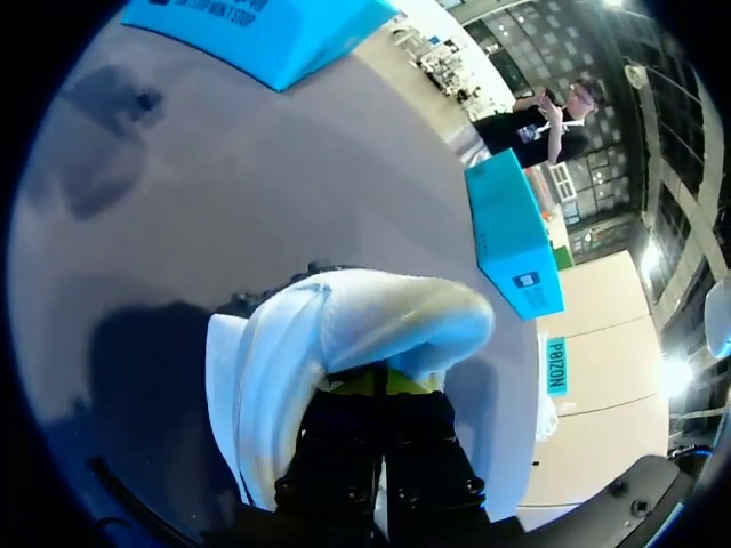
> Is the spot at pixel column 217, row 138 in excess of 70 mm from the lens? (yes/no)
Yes.
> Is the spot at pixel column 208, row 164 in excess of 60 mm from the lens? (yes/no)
Yes.
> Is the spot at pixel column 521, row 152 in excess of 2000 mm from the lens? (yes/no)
No.
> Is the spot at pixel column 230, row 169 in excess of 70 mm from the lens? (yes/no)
Yes.
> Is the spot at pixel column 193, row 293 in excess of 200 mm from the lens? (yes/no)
No.
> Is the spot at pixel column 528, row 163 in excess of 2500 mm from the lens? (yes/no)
No.
